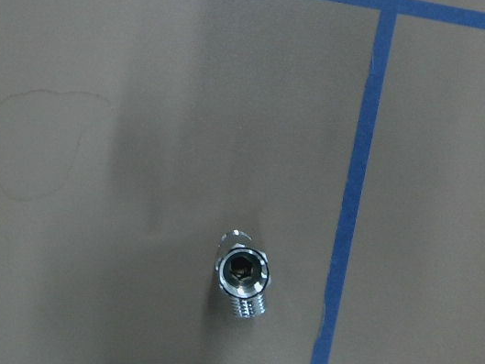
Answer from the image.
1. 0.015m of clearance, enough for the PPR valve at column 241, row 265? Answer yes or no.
No.
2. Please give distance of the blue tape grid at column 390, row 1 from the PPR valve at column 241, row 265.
0.176m.
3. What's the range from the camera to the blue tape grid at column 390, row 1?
0.249m.
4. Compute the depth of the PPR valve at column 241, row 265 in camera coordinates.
0.225m.
